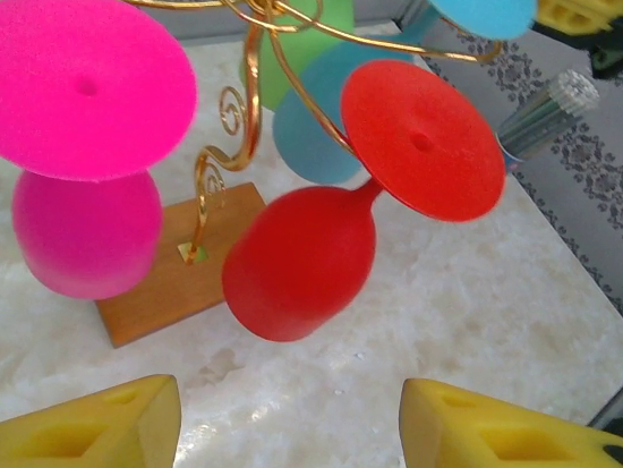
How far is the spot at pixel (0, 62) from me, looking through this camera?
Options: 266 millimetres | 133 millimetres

133 millimetres

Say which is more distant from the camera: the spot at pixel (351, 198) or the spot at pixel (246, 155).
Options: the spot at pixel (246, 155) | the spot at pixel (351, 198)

the spot at pixel (246, 155)

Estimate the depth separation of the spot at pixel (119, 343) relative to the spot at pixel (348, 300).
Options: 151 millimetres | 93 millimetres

151 millimetres

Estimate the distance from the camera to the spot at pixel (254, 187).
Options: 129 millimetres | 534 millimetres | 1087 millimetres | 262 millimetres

534 millimetres

